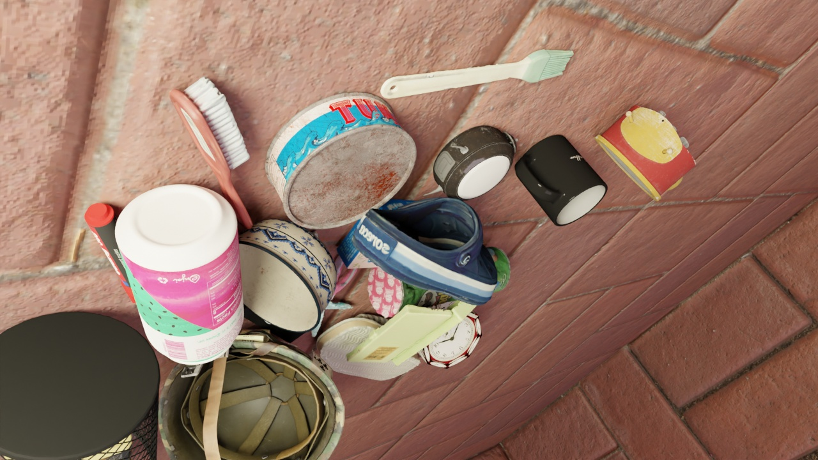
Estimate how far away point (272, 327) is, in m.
0.73
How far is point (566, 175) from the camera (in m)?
0.69
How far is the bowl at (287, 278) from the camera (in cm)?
56.6
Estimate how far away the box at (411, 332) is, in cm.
79.2
